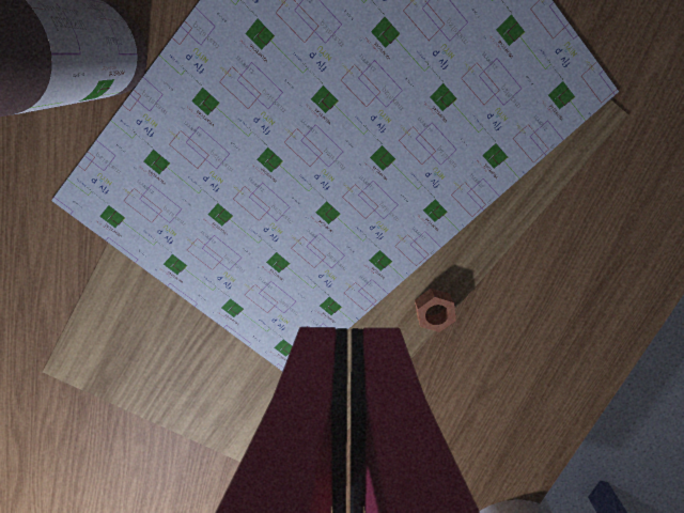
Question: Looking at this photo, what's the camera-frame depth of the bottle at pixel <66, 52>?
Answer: 18.4 centimeters.

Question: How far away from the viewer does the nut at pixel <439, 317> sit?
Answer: 33.1 centimeters.

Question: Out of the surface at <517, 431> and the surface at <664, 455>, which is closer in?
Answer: The surface at <517, 431>.

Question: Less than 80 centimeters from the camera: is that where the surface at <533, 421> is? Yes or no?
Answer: Yes.

